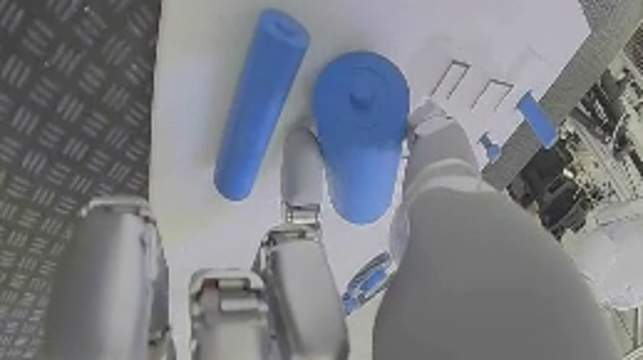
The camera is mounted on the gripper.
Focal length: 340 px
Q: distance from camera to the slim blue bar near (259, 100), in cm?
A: 8.2 cm
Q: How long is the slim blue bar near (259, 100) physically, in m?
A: 0.048 m
